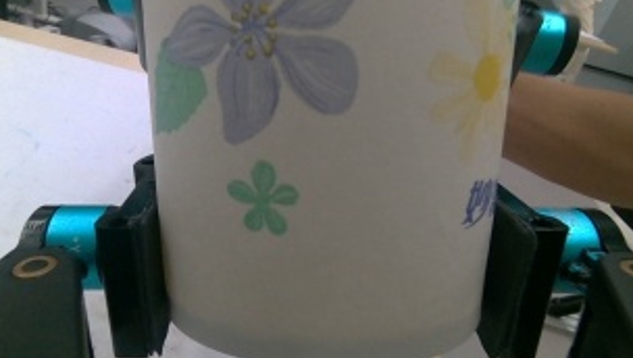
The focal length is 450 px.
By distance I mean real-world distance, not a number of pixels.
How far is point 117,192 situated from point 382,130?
29.8 centimetres

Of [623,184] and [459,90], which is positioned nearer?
[459,90]

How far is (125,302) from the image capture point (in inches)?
2.91

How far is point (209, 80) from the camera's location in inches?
2.61

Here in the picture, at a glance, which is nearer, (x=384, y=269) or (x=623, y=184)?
(x=384, y=269)

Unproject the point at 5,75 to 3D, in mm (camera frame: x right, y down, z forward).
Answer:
(-314, -104, 423)

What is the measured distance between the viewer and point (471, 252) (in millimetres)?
80

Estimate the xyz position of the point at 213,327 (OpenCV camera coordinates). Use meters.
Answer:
(-0.018, 0.025, 0.076)

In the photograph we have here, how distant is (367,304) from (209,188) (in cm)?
3.1

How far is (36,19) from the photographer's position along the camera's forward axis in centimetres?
222.8

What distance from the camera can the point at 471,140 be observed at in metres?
0.07

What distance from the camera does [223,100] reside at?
66 mm

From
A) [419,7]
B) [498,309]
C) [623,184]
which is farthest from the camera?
[623,184]

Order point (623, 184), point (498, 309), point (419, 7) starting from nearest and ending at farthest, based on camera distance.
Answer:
1. point (419, 7)
2. point (498, 309)
3. point (623, 184)

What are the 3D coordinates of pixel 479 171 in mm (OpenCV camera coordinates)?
(26, -1, 77)

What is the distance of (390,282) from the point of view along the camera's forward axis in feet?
0.24

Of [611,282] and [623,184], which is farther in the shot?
[623,184]

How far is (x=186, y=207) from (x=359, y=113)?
1.26 inches

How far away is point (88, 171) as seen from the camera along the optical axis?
1.085 feet

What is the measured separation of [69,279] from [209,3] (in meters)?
0.04

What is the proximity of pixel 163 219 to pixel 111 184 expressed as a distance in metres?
0.28

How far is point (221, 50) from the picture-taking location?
0.211 feet

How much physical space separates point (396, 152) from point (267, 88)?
21 millimetres
